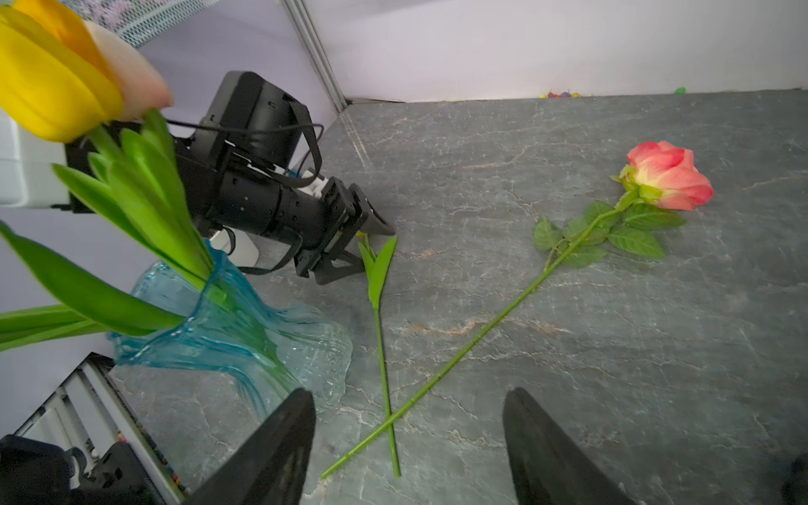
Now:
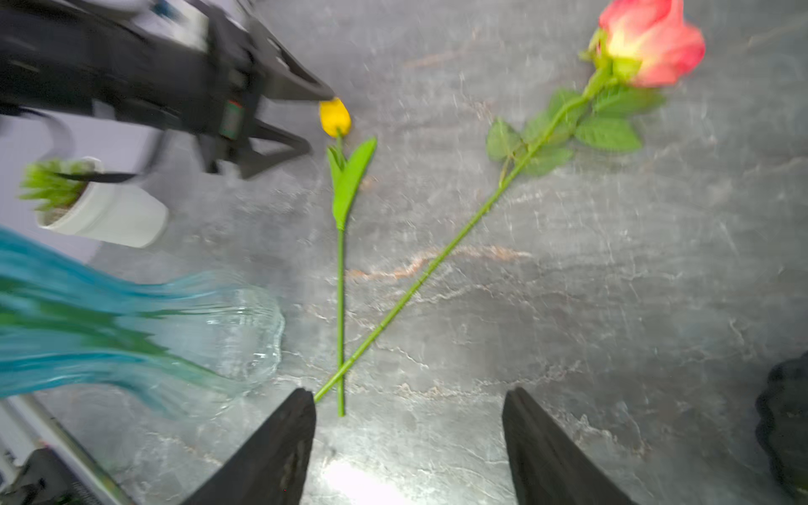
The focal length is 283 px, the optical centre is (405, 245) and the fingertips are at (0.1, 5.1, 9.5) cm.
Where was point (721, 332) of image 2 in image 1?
[746, 424]
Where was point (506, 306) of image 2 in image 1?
[549, 373]
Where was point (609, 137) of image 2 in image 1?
[637, 245]
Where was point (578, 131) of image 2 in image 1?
[611, 236]
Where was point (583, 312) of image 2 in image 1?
[618, 388]
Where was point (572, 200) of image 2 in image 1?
[606, 291]
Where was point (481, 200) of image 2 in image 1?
[527, 280]
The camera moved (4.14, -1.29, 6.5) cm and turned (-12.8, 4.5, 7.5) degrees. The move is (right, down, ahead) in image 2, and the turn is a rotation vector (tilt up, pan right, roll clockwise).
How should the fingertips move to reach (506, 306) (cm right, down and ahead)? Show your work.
Same point in image 1: (549, 373)
Lens distortion: small, but non-square pixels can throw off triangulation
Depth by eye ≈ 22.7 cm
Right of the camera ≈ 8.1 cm
Down from the camera ≈ 4.5 cm
Offset = (right, down, depth) - fingertips = (8.1, 4.5, 22.7) - (0.1, 5.1, 9.5) = (8.0, -0.6, 13.2) cm
If I closed now, would that point be between the fingertips? no
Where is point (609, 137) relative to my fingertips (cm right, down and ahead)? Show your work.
Same point in image 1: (637, 245)
Lens distortion: small, but non-square pixels can throw off triangulation
Depth by eye ≈ 23.2 cm
Right of the camera ≈ 16.7 cm
Down from the camera ≈ -8.2 cm
Offset = (right, down, depth) - fingertips = (16.7, -8.2, 23.2) - (0.1, 5.1, 9.5) = (16.6, -13.3, 13.7) cm
If I closed now, would that point be between the fingertips? no
